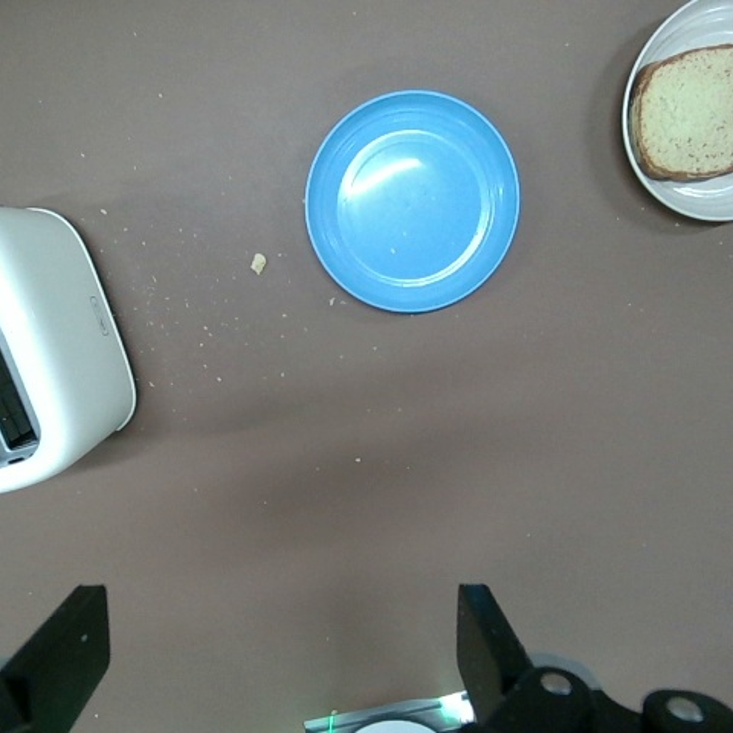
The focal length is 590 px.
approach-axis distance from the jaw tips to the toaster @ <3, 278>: 0.277 m
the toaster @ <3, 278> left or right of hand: left
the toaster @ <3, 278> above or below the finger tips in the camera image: above
